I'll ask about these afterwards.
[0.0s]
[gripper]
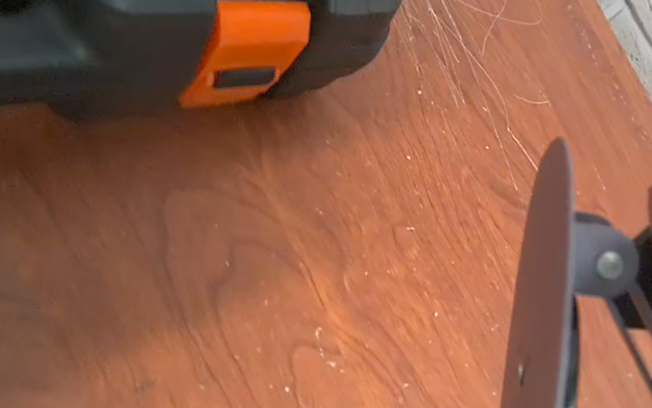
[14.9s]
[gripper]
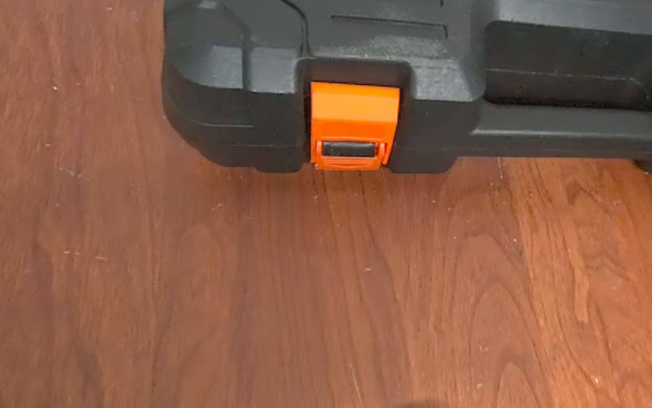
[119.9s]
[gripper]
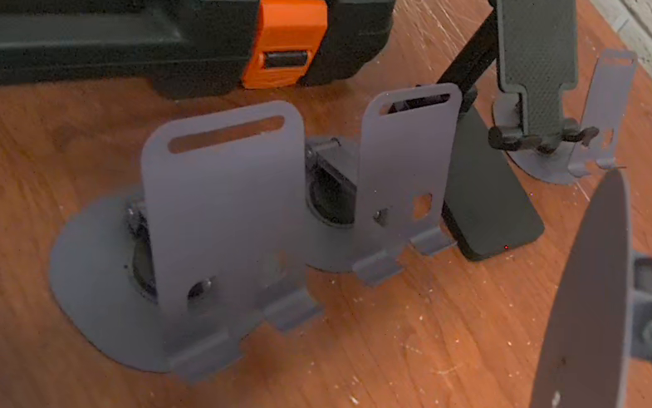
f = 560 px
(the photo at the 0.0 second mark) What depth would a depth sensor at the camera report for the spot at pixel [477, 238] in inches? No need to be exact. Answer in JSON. {"estimate_in": 12}
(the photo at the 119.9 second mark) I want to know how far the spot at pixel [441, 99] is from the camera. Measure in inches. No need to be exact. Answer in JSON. {"estimate_in": 10}
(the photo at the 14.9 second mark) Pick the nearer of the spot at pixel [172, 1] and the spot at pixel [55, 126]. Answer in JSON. {"estimate": "spot at pixel [172, 1]"}
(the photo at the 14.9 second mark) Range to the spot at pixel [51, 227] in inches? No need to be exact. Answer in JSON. {"estimate_in": 11}
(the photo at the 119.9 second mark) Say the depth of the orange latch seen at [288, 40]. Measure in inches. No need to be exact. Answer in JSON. {"estimate_in": 12}
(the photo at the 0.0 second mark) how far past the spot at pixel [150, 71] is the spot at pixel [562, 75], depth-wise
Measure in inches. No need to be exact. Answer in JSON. {"estimate_in": 9}
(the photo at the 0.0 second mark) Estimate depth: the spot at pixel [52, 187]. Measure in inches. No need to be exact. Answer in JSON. {"estimate_in": 9}
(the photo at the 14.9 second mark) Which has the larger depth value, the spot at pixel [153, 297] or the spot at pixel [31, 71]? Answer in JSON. {"estimate": "spot at pixel [31, 71]"}
